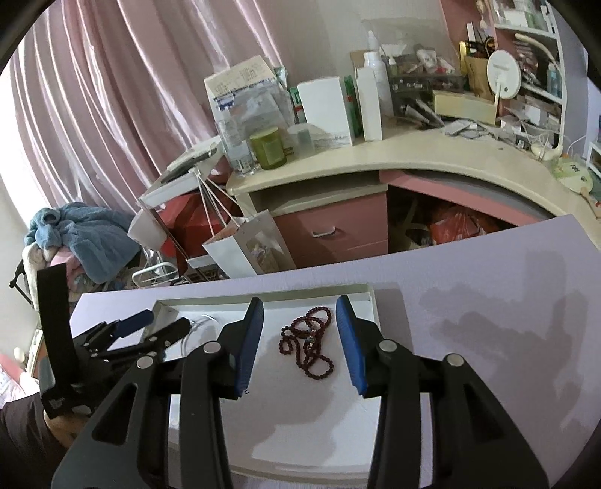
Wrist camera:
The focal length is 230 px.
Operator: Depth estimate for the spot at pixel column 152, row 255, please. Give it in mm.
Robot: 731 millimeters.
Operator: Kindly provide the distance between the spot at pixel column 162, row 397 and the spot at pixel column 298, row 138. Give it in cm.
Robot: 59.4 centimeters.
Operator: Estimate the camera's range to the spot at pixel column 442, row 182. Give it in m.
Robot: 0.442 meters.
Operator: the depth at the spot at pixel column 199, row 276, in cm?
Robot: 72.7 centimeters.
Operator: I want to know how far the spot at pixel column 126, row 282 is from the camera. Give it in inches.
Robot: 35.2 inches.
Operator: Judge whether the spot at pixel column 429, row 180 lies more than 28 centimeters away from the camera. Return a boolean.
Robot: True
